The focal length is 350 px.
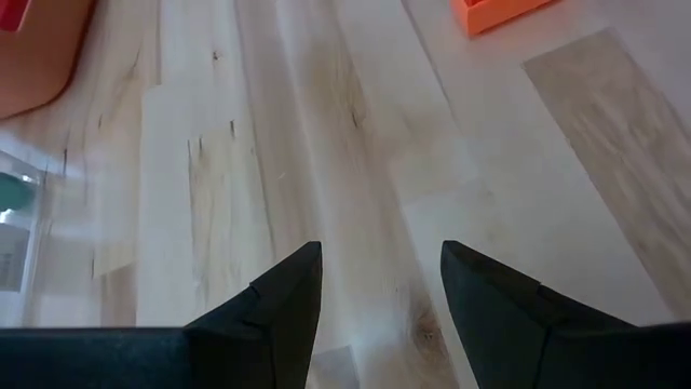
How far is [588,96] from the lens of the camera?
17.5 cm

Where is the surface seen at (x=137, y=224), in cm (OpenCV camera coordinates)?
(-14.8, 1.8, 24.3)

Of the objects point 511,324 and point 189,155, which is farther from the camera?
point 189,155

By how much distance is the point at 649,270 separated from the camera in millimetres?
142

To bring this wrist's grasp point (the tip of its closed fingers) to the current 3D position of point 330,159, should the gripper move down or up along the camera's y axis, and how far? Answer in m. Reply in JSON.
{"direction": "up", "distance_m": 0.043}

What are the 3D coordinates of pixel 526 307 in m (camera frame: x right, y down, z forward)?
(0.033, 0.020, 0.064)

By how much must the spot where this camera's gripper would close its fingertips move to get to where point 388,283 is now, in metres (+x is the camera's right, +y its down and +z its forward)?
(0.010, 0.023, 0.065)

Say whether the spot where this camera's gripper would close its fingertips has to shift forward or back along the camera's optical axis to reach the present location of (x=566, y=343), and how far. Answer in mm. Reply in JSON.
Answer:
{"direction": "back", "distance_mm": 56}

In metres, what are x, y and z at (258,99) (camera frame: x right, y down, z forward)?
(-0.064, -0.070, 0.248)

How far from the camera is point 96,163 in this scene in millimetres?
282

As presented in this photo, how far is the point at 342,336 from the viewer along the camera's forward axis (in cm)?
17.2

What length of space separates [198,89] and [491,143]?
0.727 ft

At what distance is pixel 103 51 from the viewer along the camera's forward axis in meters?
0.339

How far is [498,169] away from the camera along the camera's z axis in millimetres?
177

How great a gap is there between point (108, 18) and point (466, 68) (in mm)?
370

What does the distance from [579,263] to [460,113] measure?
95mm

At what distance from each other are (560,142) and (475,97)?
5.0cm

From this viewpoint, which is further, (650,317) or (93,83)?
(93,83)

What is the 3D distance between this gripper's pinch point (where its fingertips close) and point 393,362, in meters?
0.077

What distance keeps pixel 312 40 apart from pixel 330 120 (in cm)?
7.4

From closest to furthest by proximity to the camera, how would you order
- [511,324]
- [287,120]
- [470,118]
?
[511,324]
[470,118]
[287,120]

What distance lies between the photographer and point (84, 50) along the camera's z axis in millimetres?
350

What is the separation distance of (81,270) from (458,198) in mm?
259

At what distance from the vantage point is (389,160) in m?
0.198

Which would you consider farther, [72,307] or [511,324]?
[72,307]

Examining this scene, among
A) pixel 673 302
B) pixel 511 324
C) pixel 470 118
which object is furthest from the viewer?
pixel 470 118

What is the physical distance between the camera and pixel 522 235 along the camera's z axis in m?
0.162
